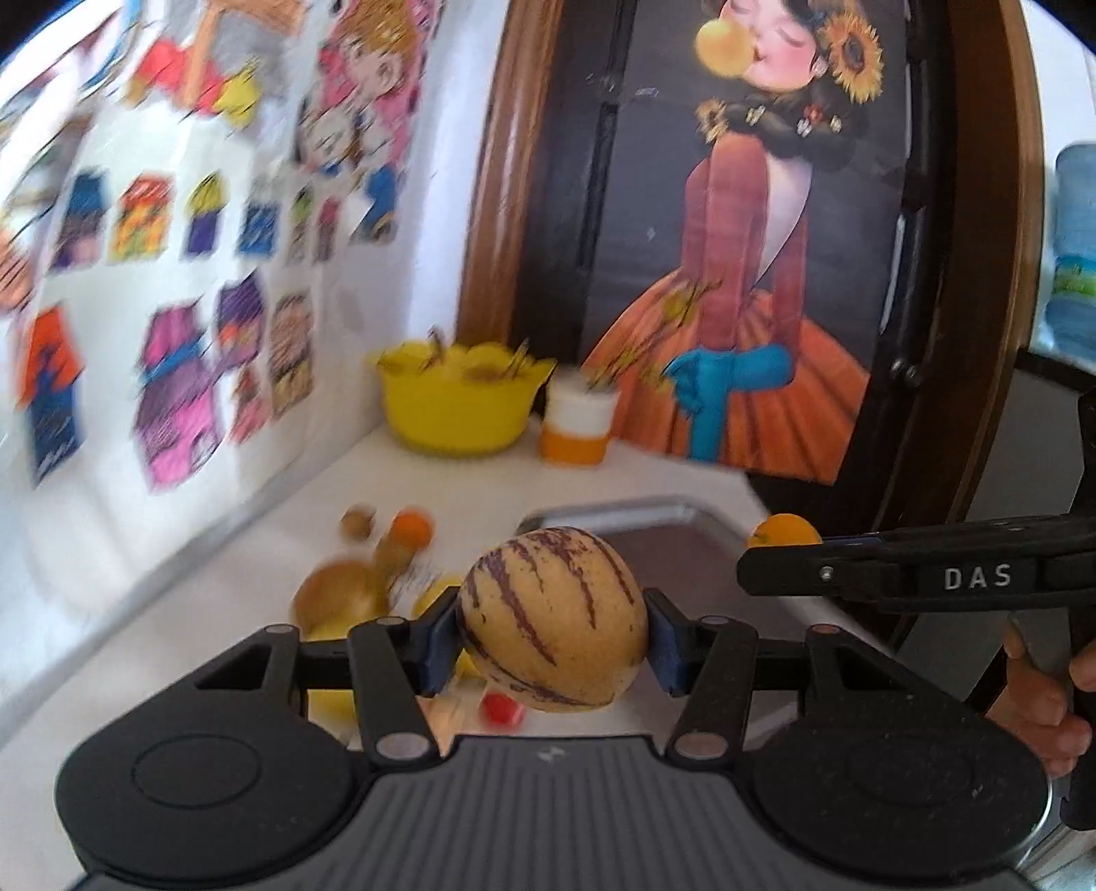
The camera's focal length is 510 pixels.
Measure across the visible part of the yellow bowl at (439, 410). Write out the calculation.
True size ~ 16.6 cm
Edges: (384, 397), (532, 401)
Size in pixels = sqrt((532 - 384)**2 + (401 - 397)**2) = 148 px
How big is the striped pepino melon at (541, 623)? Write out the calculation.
True size ~ 4.6 cm
Edges: (464, 636), (644, 606)
Size in pixels = sqrt((644 - 464)**2 + (636 - 606)**2) = 182 px
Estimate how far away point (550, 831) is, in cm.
4.4
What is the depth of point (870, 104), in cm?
65.7
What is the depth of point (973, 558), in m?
0.098
